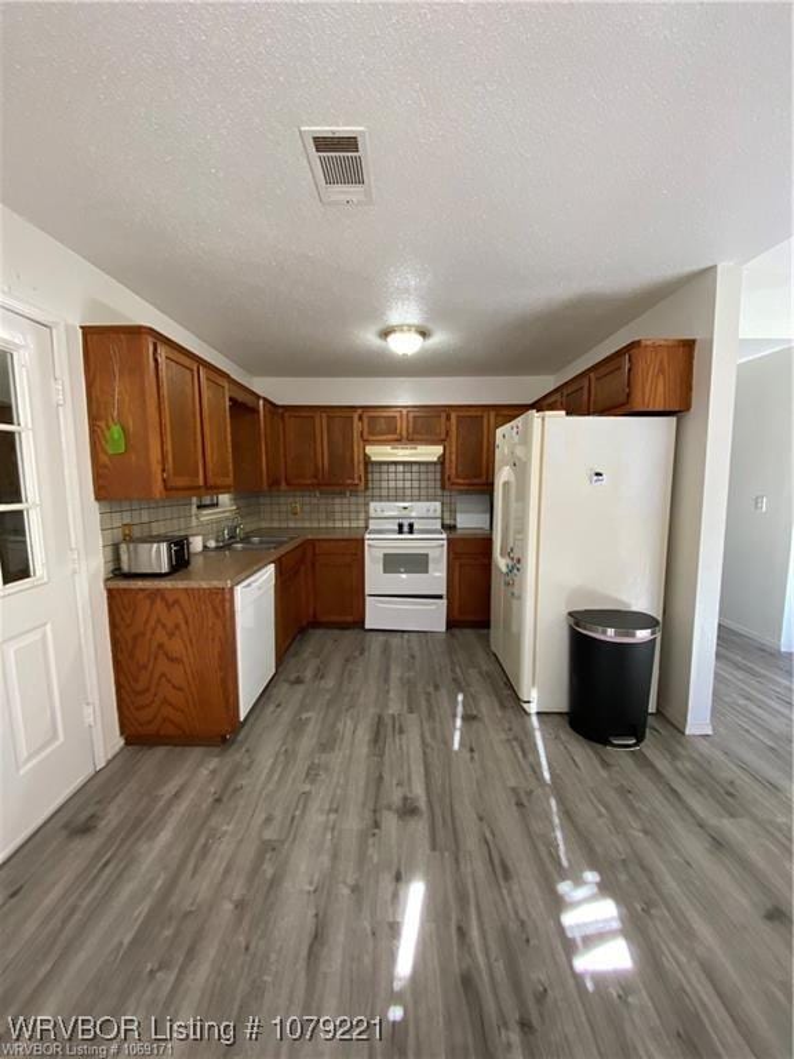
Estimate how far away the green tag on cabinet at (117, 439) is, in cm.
206.2
